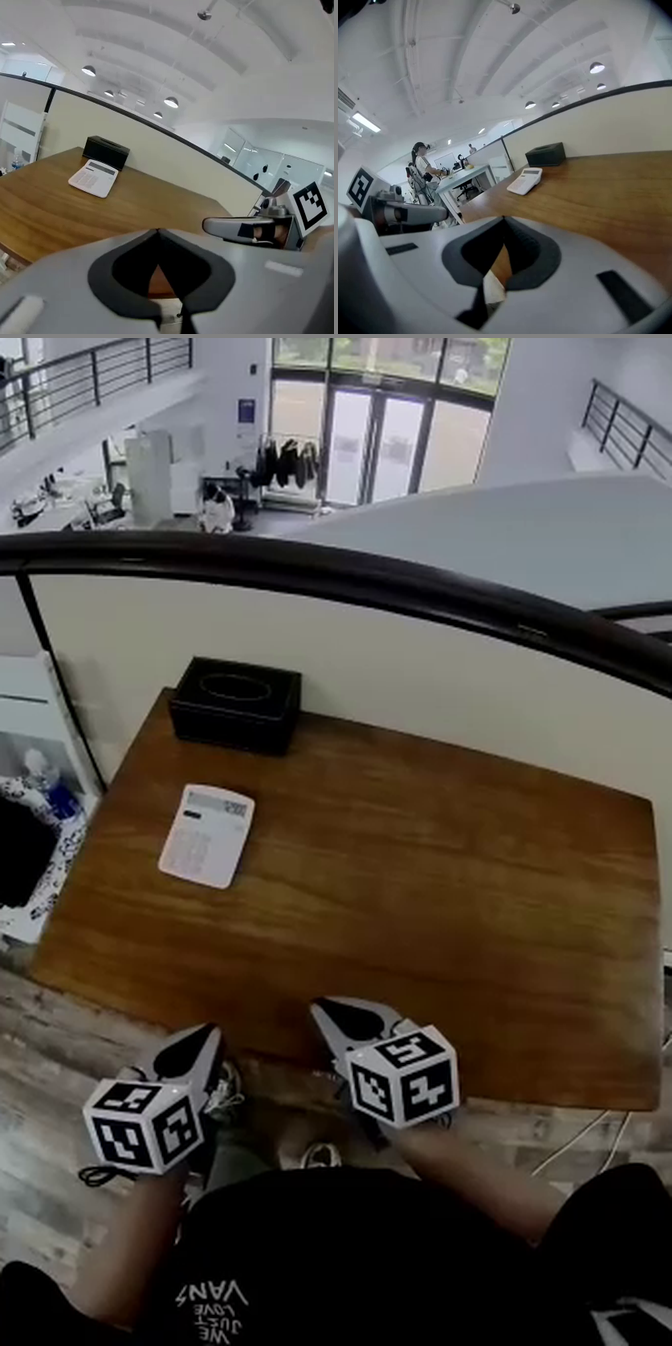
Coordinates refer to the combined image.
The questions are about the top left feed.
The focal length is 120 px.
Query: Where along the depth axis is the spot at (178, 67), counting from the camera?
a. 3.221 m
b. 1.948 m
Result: a.
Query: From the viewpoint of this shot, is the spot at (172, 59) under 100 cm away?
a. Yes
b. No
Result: b.
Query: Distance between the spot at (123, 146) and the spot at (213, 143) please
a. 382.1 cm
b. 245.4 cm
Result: a.
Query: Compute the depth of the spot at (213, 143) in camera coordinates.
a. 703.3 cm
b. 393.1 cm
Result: b.
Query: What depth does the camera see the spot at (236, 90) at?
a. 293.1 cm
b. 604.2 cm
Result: a.
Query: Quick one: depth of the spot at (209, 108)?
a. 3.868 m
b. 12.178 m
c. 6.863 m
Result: a.
